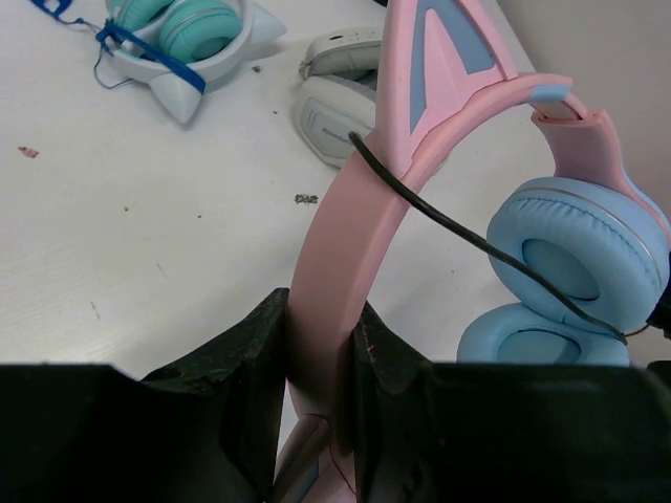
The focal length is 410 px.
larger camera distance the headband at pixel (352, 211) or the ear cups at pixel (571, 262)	The ear cups.
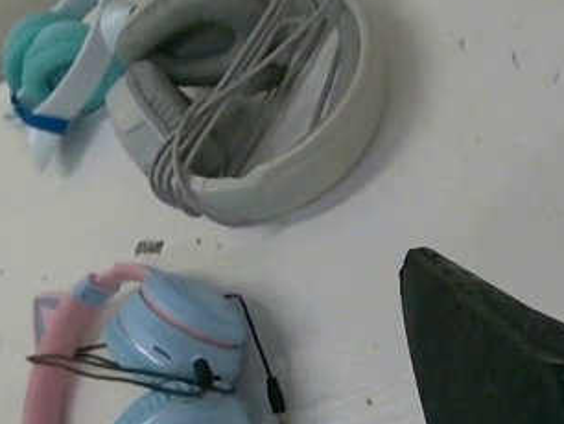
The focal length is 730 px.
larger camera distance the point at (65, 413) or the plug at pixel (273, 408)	The point at (65, 413).
